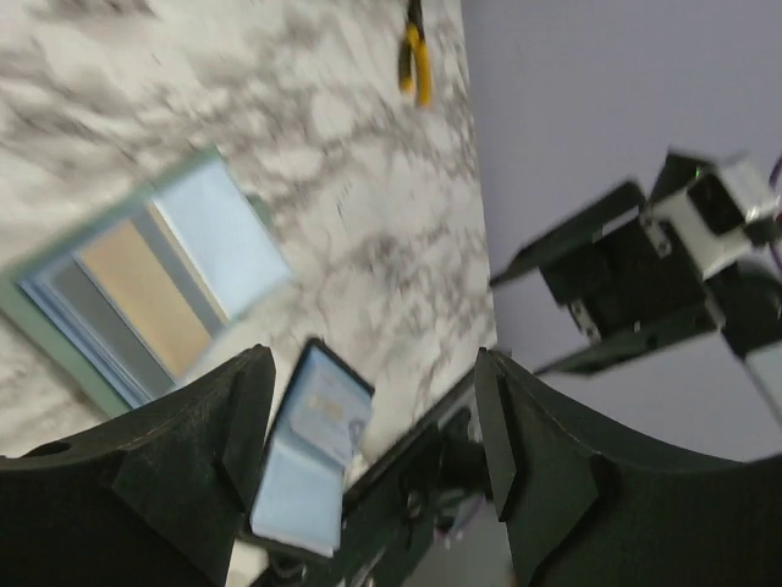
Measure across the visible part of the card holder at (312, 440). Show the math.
Actual size ≈ 15.0 cm
Opposite edges: (290, 547), (337, 356)
Size in pixels = √((337 − 290)² + (547 − 356)²) = 197 px
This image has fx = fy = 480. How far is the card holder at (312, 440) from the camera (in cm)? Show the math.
Depth = focal length × actual size / size in pixels = 480 × 15.0 / 197 = 36.5 cm
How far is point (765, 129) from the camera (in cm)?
60.6
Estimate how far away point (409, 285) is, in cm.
55.2
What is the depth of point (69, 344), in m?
0.225
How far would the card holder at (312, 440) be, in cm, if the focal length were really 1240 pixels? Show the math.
Depth = focal length × actual size / size in pixels = 1240 × 15.0 / 197 = 94.4 cm
